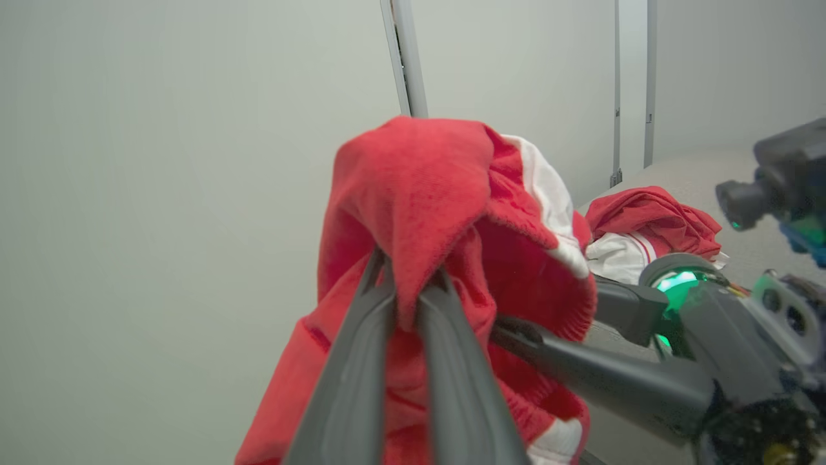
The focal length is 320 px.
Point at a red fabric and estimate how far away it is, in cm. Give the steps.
Pixel: (641, 210)
Edge pixels: (650, 242), (664, 190)
Apparent size = √((664 - 650)² + (242 - 190)²) = 54 px
Physical size ≈ 7.6 cm
Distance from the camera = focal length × physical size / apparent size = 320 × 7.6 / 54 = 45.0 cm
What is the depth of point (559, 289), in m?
0.127
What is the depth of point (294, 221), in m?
0.619
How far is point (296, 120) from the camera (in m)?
0.588
